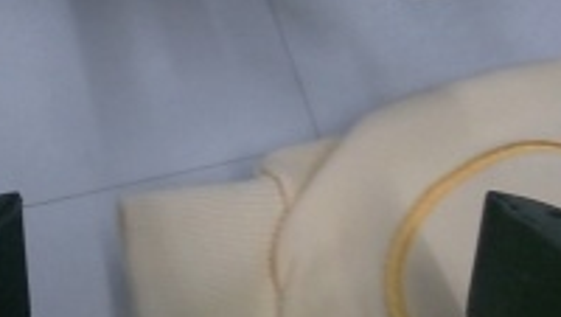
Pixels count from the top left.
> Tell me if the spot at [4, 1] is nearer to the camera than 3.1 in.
nope
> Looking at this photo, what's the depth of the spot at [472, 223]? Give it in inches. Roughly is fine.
5 in
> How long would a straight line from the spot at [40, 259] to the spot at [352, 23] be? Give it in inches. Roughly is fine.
4 in
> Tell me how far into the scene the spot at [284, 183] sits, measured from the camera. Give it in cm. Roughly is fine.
14 cm
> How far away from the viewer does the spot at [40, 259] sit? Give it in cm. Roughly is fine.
13 cm
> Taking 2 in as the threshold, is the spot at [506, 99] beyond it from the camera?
yep
